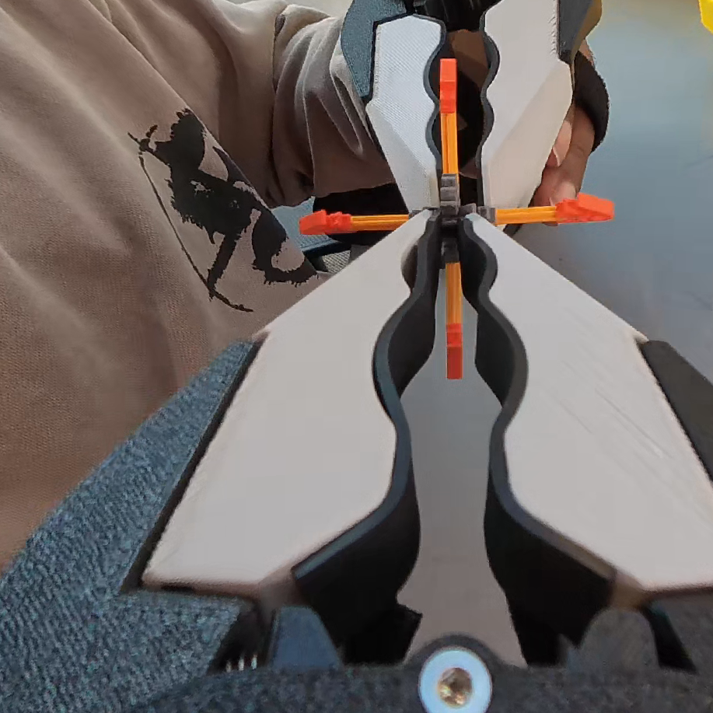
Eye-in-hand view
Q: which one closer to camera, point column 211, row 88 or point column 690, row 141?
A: Point column 690, row 141.
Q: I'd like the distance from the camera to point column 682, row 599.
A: ~0.062 m.
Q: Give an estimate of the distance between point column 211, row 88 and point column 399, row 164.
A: ~0.284 m.
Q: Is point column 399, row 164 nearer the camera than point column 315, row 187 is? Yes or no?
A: Yes.
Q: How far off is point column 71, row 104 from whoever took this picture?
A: ~0.311 m.
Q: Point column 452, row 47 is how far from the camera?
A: ~0.202 m.
